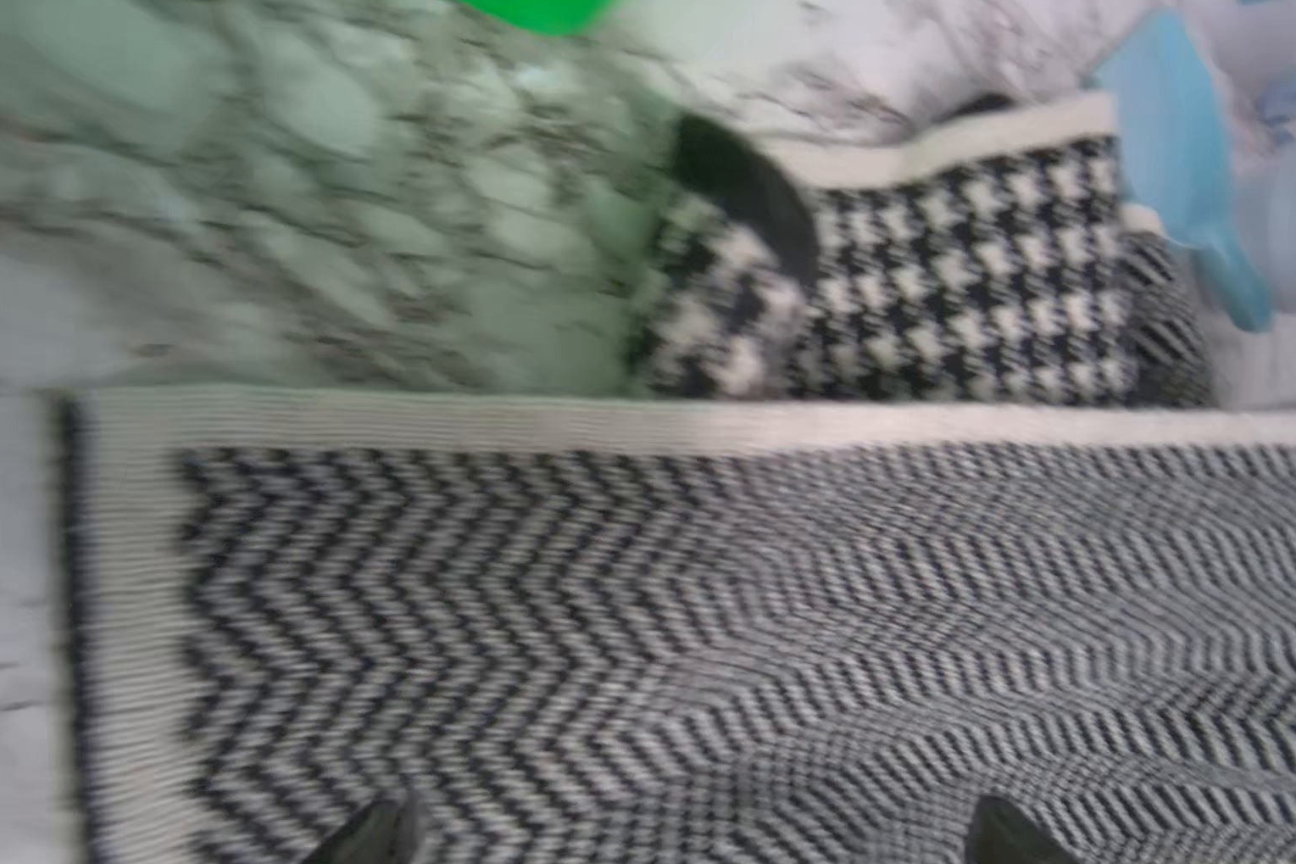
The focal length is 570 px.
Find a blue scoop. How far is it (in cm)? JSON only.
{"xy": [1175, 142], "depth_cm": 37.2}
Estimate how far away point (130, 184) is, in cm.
13.1
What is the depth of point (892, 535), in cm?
19.0
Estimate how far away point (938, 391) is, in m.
0.220
